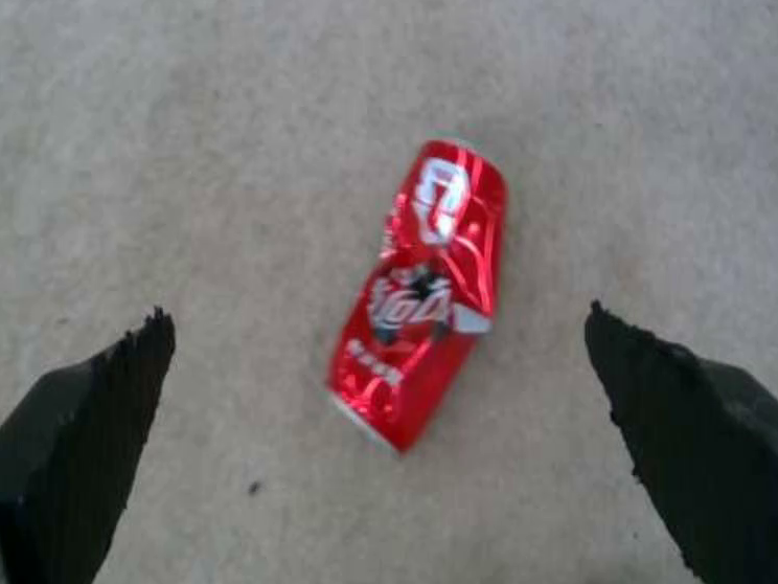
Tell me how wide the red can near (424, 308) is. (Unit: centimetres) 6.8 cm
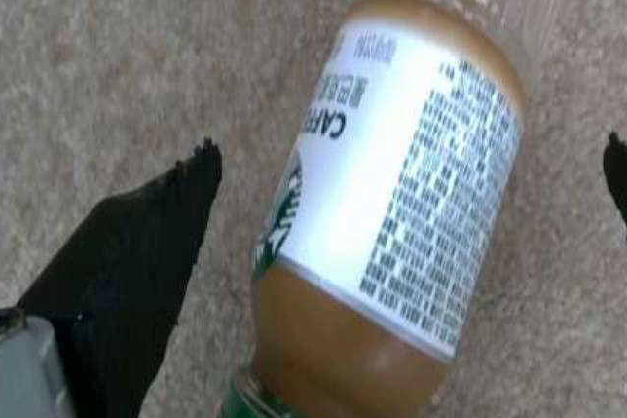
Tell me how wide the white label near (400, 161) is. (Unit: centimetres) 4.8 cm
